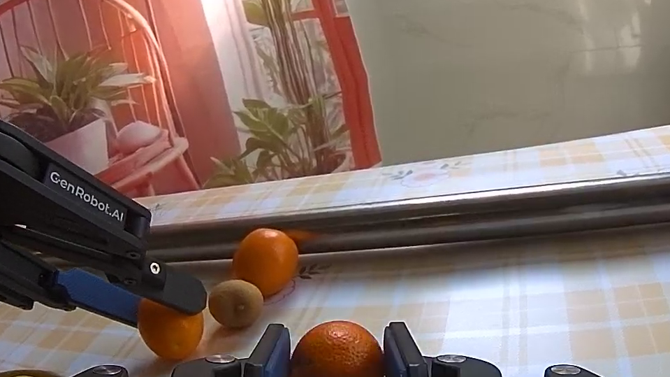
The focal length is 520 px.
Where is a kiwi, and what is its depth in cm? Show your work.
Position in the image: (235, 303)
Opposite edges: (217, 284), (254, 322)
Apparent span = sqrt((254 - 217)**2 + (322 - 284)**2) = 53 px
Physical span ~ 2.8 cm
Depth = focal length * physical span / apparent span = 520 * 2.8 / 53 = 27.5 cm
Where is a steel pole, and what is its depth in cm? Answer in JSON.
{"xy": [501, 208], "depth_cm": 27.1}
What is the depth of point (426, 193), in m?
0.37
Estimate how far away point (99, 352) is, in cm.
27.8
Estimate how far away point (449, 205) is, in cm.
28.1
